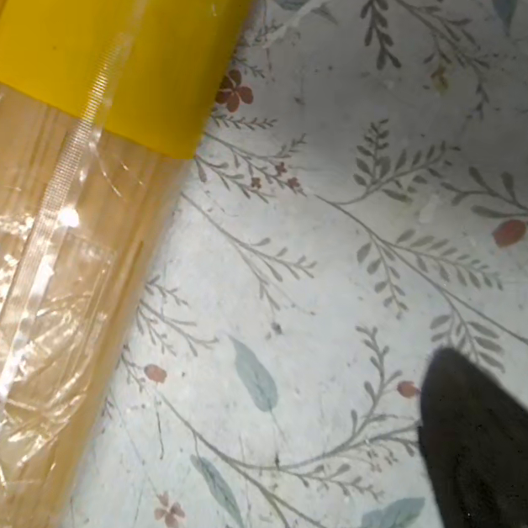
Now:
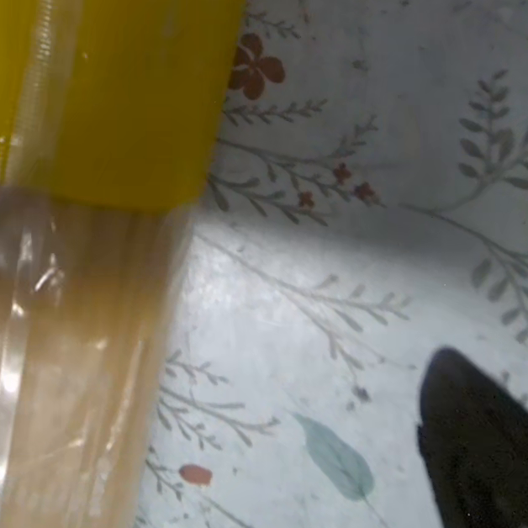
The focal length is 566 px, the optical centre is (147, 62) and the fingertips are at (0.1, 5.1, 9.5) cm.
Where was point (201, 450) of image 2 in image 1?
[162, 354]
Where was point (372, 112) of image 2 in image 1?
[304, 132]
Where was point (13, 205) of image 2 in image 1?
[82, 131]
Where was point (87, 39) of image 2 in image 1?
[140, 42]
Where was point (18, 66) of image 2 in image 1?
[100, 51]
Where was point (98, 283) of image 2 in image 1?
[120, 190]
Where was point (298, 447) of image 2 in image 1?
[229, 362]
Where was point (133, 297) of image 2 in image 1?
[139, 206]
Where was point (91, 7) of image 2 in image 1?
[145, 25]
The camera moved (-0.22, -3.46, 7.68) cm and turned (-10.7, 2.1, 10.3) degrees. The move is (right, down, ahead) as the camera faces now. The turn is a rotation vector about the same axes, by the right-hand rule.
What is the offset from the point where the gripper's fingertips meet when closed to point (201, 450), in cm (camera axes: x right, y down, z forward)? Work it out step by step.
In image 1: (162, 354)
Lens distortion: small
With the camera's turn undone = (162, 354) rotated by (10.7, -2.1, -10.3) degrees = (180, 226)
Parallax in y = 226 - 450 = -224 px
Pixels from centre = 226 - 62 = 164 px
Depth = (focal length * move down - pixels from centre * move ahead) / parallax = (566 * (-3.46) - 164 * 7.68) / (-224) = (-1958.36 - 1259.52) / (-224) = -3217.88 / (-224) = 14.4 cm
Right of the camera ~ 1.4 cm
Down from the camera ~ 9.2 cm
Offset = (right, down, depth) - fingertips = (1.4, 9.2, 14.4) - (0.1, 5.1, 9.5) = (1.3, 4.1, 4.9) cm
Between the fingers? no
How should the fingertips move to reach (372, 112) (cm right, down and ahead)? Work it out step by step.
In image 1: (304, 132)
Lens distortion: small
With the camera's turn undone = (304, 132) rotated by (10.7, -2.1, -10.3) degrees = (282, -1)
Parallax in y = -1 - 112 = -113 px
Pixels from centre = -1 - 62 = -63 px
Depth = (focal length * move down - pixels from centre * move ahead) / parallax = (566 * (-3.46) - (-63) * 7.68) / (-113) = (-1958.36 - (-483.84)) / (-113) = -1474.52 / (-113) = 13.0 cm
Right of the camera = (x - centre x) * depth / focal length = (372 - 147) * 13.0 / 566 = 5.2 cm
Down from the camera = (y - centre y) * depth / focal length = (112 - 62) * 13.0 / 566 = 1.1 cm
Offset = (right, down, depth) - fingertips = (5.2, 1.1, 13.0) - (0.1, 5.1, 9.5) = (5.1, -4.0, 3.5) cm
Between the fingers? no
